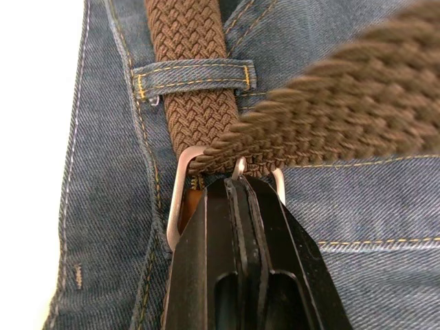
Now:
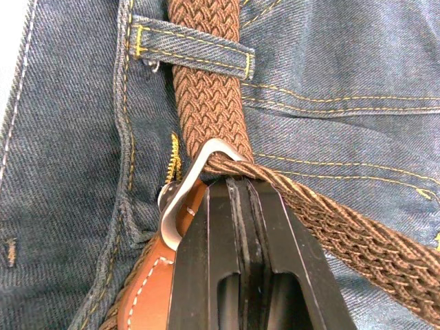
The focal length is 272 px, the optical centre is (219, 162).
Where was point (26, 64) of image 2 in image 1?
[77, 123]
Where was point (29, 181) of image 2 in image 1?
[84, 213]
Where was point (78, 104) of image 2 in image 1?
[117, 145]
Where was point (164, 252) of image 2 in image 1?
hidden
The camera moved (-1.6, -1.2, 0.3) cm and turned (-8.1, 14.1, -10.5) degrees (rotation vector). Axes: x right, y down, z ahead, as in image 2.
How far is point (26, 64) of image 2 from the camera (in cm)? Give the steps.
Match in image 1: (77, 123)
Lens distortion: small
Corrected for the turn = (77, 123) rotated by (8.1, -14.1, 10.5) degrees = (-15, 33)
Shift in x = -15 - 26 = -41 px
Pixels from centre = -15 - 219 = -234 px
Depth = (focal length * move right - pixels from centre * move ahead) / shift = (272 * (-1.6) - (-234) * 0.3) / (-41) = (-435.2 - (-70.2)) / (-41) = -365 / (-41) = 8.9 cm
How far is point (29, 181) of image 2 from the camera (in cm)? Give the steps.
Match in image 1: (84, 213)
Lens distortion: small
Corrected for the turn = (84, 213) rotated by (8.1, -14.1, 10.5) degrees = (-16, 143)
Shift in x = -16 - 29 = -45 px
Pixels from centre = -16 - 219 = -235 px
Depth = (focal length * move right - pixels from centre * move ahead) / shift = (272 * (-1.6) - (-235) * 0.3) / (-45) = (-435.2 - (-70.5)) / (-45) = -364.7 / (-45) = 8.1 cm
